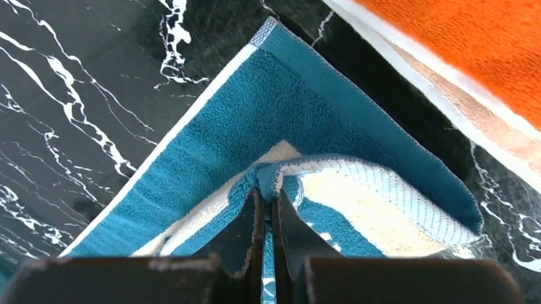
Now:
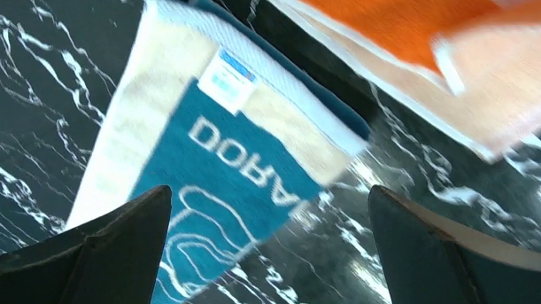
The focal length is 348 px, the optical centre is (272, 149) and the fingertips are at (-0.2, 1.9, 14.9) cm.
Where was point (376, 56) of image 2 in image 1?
[502, 120]
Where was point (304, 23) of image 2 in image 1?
[398, 61]
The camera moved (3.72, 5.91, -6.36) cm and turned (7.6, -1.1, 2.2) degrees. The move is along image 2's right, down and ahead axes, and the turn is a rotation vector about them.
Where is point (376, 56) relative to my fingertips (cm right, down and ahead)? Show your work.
Same point in image 1: (502, 120)
Lens distortion: small
Without the rotation = (502, 120) rotated by (-7.6, 1.1, -2.2) degrees = (510, 157)
Parallax in x = 510 - 376 = 134 px
Pixels from centre = 510 - 272 = 238 px
Depth = (focal length * move right - pixels from centre * move ahead) / parallax = (348 * 3.72 - 238 * (-6.36)) / 134 = (1294.56 - (-1513.68)) / 134 = 2808.24 / 134 = 21.0 cm
Right of the camera = (x - centre x) * depth / focal length = (376 - 272) * 21.0 / 348 = 6.3 cm
Down from the camera = (y - centre y) * depth / focal length = (56 - 149) * 21.0 / 348 = -5.6 cm
Offset = (right, down, depth) - fingertips = (6.3, -5.6, 21.0) - (-0.2, 1.9, 14.9) = (6.5, -7.5, 6.1) cm
Between the fingers? no
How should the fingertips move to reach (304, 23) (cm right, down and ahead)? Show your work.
Same point in image 1: (398, 61)
Lens distortion: small
Without the rotation = (398, 61) rotated by (-7.6, 1.1, -2.2) degrees = (400, 104)
Parallax in x = 400 - 304 = 96 px
Pixels from centre = 400 - 272 = 128 px
Depth = (focal length * move right - pixels from centre * move ahead) / parallax = (348 * 3.72 - 128 * (-6.36)) / 96 = (1294.56 - (-814.08)) / 96 = 2108.64 / 96 = 22.0 cm
Right of the camera = (x - centre x) * depth / focal length = (304 - 272) * 22.0 / 348 = 2.0 cm
Down from the camera = (y - centre y) * depth / focal length = (23 - 149) * 22.0 / 348 = -8.0 cm
Offset = (right, down, depth) - fingertips = (2.0, -8.0, 22.0) - (-0.2, 1.9, 14.9) = (2.2, -9.9, 7.1) cm
Between the fingers? no
